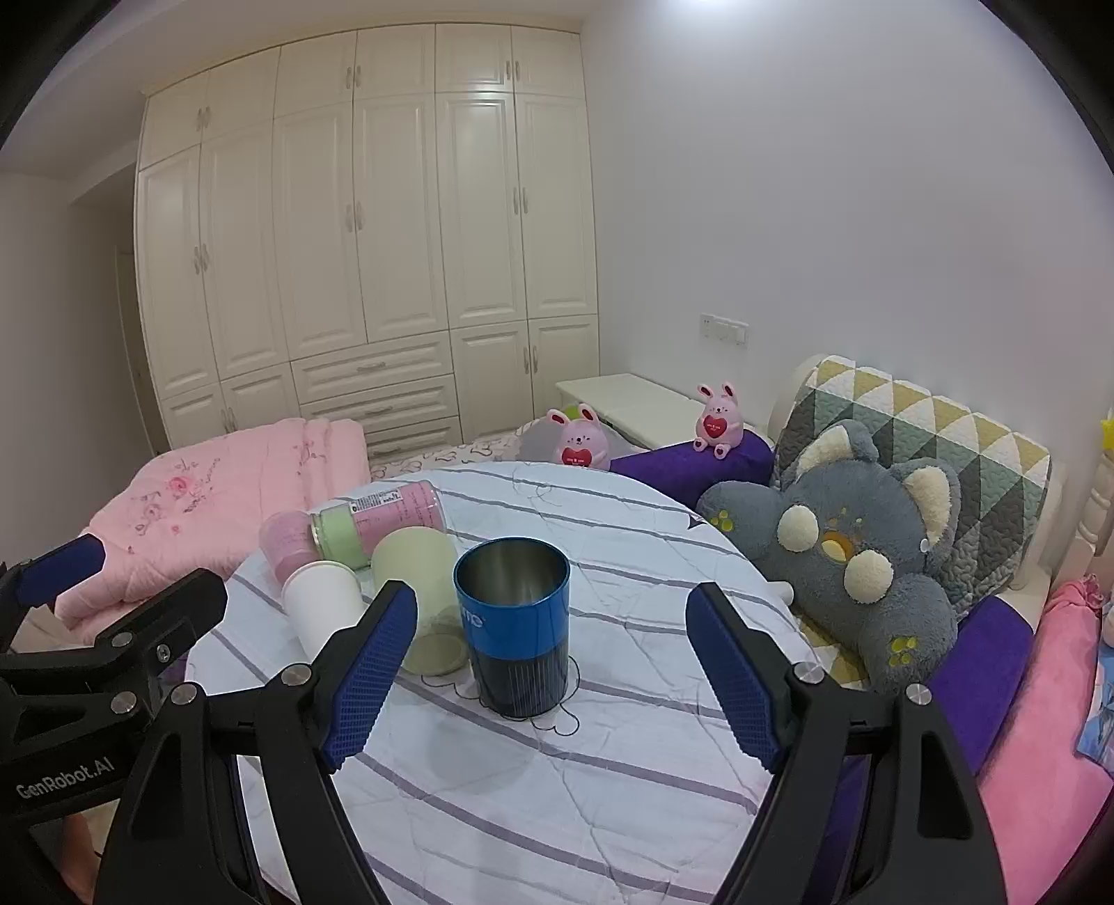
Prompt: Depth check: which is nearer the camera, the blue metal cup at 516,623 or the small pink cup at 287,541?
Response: the blue metal cup

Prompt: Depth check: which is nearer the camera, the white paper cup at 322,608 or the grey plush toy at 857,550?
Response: the white paper cup

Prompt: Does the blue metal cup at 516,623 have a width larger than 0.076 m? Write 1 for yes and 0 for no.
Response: 0

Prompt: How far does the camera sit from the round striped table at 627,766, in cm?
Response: It's about 21.6 cm away.

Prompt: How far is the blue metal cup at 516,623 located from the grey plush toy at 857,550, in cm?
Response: Approximately 68.1 cm.

